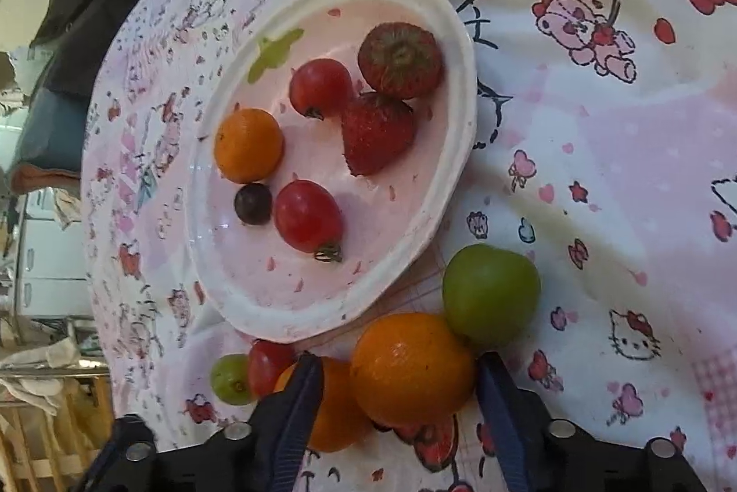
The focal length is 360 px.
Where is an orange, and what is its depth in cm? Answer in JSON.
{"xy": [412, 373], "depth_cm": 10.4}
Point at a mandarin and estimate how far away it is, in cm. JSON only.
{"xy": [341, 423], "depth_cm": 13.2}
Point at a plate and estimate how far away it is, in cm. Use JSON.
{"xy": [273, 291], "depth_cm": 17.6}
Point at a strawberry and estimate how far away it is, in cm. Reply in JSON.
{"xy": [399, 58], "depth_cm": 11.7}
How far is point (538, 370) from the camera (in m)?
0.110
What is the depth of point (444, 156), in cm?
11.9
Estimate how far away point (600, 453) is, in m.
0.067
